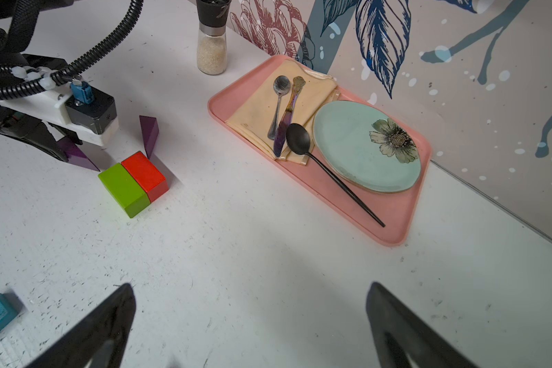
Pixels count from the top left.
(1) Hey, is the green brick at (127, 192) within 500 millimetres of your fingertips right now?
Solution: Yes
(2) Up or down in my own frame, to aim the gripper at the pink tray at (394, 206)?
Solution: down
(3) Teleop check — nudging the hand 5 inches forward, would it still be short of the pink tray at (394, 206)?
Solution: Yes
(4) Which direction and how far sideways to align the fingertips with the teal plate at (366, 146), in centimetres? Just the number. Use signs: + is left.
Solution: -21.0
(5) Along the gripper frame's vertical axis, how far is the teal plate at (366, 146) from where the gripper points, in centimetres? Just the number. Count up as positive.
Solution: -7.9
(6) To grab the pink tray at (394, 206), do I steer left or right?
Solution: right
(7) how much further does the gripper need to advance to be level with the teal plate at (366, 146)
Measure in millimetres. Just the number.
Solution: 336
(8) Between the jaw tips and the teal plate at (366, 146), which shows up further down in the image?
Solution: The jaw tips
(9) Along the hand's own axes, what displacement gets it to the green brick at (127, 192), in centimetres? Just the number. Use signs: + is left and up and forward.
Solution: (15.6, -7.2, 17.9)
